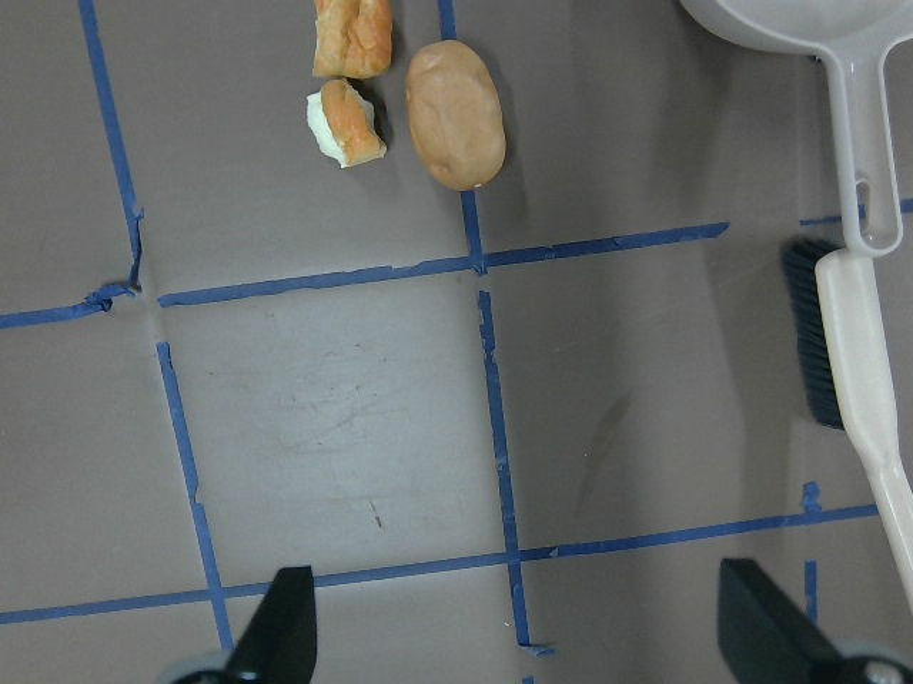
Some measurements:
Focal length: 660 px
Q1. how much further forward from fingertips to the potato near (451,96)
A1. approximately 264 mm

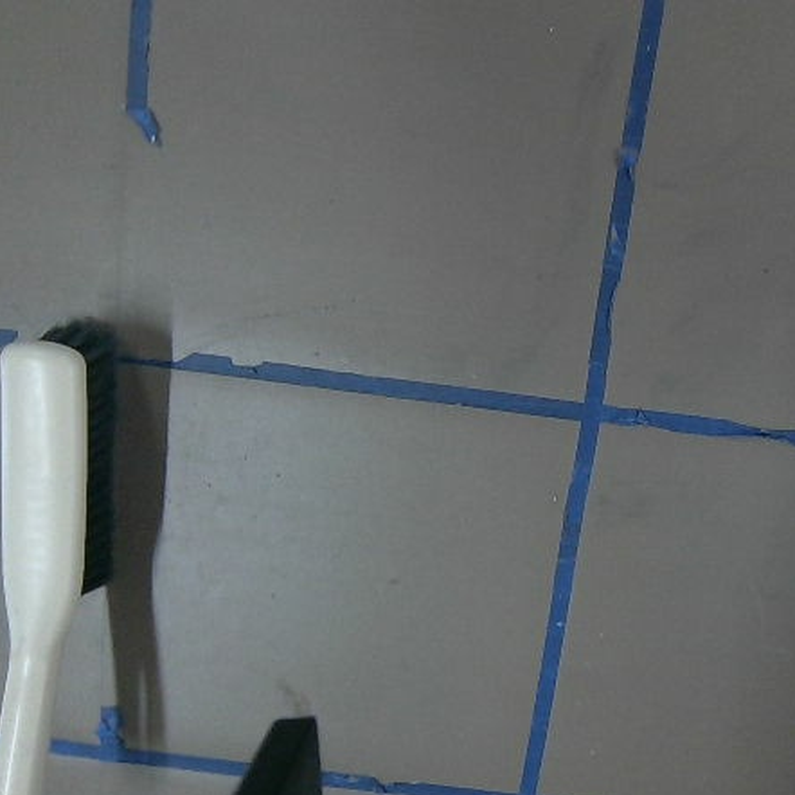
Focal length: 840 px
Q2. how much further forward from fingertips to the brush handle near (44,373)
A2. approximately 241 mm

